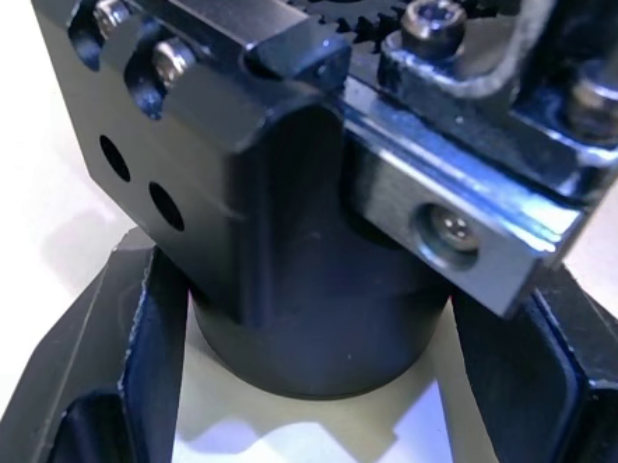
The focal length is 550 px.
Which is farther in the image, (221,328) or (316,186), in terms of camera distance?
(221,328)

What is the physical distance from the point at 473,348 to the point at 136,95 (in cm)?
5.7

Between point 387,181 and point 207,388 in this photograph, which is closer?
point 387,181

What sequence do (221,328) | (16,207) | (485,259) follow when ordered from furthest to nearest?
(16,207) → (221,328) → (485,259)

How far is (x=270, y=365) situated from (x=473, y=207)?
4.2cm

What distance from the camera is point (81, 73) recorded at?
0.192 feet

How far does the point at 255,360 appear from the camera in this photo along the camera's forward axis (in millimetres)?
80

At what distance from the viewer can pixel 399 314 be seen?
7.4cm

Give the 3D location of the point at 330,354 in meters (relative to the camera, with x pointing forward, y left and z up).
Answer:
(0.076, -0.003, -0.017)

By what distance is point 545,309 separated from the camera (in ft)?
0.22

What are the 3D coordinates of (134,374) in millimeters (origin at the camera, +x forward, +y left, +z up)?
(61, 19, -16)

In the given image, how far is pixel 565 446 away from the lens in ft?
0.21

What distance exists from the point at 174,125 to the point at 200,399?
5.6 centimetres

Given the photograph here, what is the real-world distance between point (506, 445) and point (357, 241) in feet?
0.12

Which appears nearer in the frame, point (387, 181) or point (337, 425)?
point (387, 181)

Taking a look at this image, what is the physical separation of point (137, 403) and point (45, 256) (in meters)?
0.06

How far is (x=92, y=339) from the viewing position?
0.06 meters

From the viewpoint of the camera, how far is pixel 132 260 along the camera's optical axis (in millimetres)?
72

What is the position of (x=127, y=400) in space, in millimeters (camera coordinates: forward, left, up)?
(59, 19, -18)

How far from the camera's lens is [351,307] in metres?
0.07

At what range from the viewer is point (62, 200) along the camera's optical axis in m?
0.11

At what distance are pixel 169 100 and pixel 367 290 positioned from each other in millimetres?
31

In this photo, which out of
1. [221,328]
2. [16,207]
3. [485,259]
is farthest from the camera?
[16,207]
